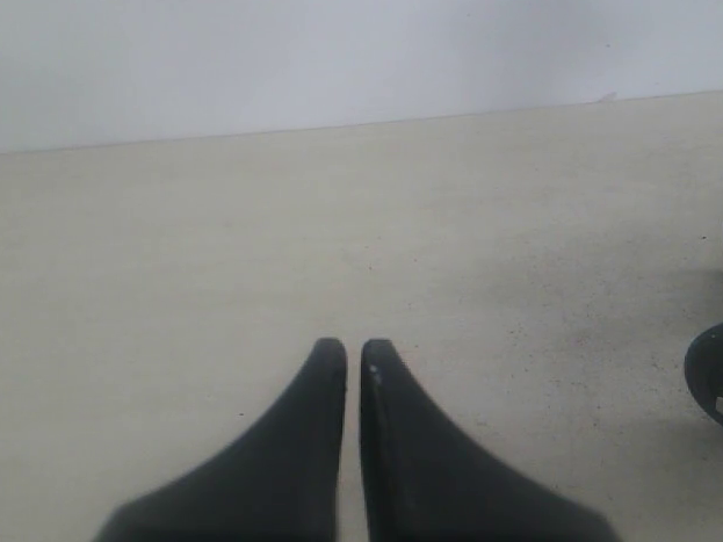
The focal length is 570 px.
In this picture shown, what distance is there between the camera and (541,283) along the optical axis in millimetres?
388

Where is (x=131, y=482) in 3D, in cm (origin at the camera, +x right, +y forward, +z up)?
(-11.5, 29.4, -10.5)

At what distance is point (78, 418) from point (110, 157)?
0.36 m

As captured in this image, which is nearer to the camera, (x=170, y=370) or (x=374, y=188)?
(x=170, y=370)

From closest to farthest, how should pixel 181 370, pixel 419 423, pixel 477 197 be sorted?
1. pixel 419 423
2. pixel 181 370
3. pixel 477 197

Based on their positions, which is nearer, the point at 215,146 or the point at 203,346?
the point at 203,346

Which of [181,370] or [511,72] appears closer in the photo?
[181,370]

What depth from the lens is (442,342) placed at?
0.35 metres

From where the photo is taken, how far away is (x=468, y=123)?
0.61m

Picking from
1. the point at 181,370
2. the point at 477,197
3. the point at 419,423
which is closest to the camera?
the point at 419,423

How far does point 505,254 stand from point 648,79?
0.34 metres

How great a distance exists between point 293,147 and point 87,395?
334mm

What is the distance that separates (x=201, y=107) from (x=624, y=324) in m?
0.46

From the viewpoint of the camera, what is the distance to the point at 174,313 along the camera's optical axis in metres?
0.39

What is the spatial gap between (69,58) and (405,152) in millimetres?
346

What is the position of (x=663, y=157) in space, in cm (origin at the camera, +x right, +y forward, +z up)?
(27.0, 51.2, 10.2)

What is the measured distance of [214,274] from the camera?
0.43 meters

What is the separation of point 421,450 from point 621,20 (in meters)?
0.63

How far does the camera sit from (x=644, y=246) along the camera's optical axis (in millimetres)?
411

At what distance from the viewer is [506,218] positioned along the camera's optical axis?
0.45m

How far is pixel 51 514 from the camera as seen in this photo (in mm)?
283

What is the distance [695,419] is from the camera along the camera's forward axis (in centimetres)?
29.5

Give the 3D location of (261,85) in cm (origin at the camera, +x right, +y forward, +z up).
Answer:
(-10.4, 59.1, 19.4)
